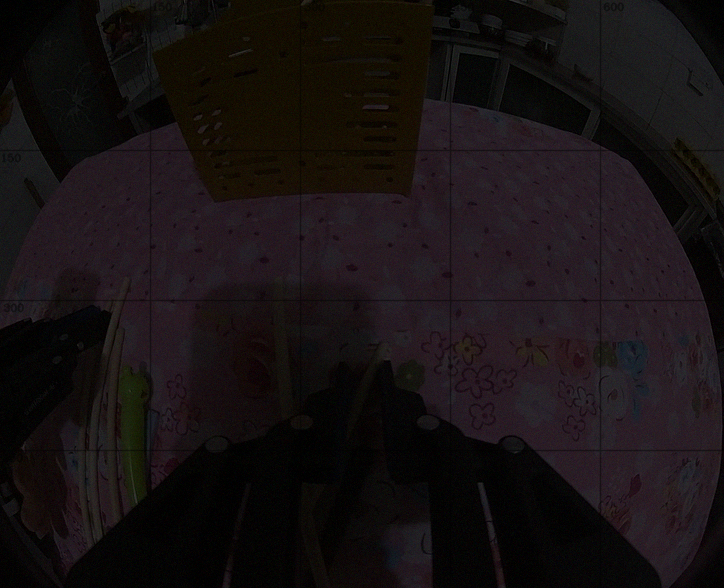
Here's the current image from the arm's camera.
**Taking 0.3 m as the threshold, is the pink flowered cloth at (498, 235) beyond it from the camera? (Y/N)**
N

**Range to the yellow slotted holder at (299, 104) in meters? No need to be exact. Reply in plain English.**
Looks like 0.12 m.

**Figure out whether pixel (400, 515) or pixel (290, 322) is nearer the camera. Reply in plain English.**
Pixel (400, 515) is in front.

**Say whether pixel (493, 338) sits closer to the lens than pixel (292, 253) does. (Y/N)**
Y

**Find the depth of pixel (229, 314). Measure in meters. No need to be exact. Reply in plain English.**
The camera is 0.14 m from pixel (229, 314).

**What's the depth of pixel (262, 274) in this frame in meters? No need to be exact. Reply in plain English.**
The depth is 0.15 m.

